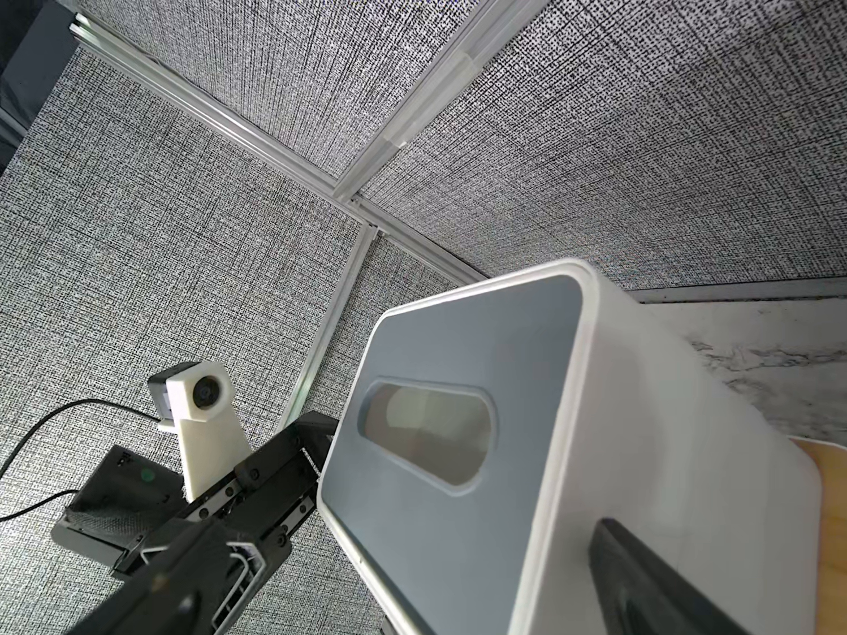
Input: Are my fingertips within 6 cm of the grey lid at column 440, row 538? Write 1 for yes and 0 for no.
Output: 1
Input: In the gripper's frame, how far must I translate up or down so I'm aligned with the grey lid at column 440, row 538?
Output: 2.5 cm down
